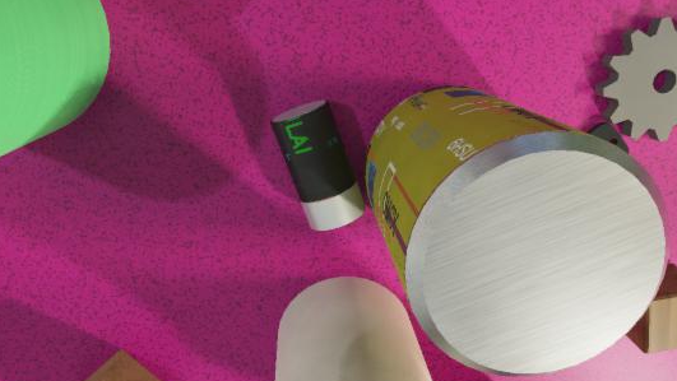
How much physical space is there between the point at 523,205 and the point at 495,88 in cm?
11.5

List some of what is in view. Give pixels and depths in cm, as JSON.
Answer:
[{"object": "cube", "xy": [673, 315], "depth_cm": 25.5}, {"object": "mug", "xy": [17, 57], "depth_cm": 15.4}, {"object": "battery", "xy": [319, 165], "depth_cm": 22.6}, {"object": "can", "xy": [514, 231], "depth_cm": 14.8}]

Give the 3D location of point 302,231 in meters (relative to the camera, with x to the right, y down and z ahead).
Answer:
(-0.017, 0.019, 0.262)

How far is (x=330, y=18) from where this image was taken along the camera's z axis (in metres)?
0.23

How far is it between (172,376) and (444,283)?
0.607 ft

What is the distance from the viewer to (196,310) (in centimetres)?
27.0

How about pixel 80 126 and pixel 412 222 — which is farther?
pixel 80 126

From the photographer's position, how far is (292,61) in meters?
0.24

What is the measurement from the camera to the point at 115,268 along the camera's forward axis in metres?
0.26

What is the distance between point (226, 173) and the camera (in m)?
0.25

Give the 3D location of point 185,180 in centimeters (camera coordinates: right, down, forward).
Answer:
(-6.9, -0.5, 25.1)

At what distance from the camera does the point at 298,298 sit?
26.7cm

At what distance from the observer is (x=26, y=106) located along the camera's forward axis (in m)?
0.17

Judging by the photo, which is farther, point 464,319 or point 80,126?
point 80,126

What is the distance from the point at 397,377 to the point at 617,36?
172mm

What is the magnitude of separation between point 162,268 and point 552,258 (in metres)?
0.18

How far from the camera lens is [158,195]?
9.92 inches
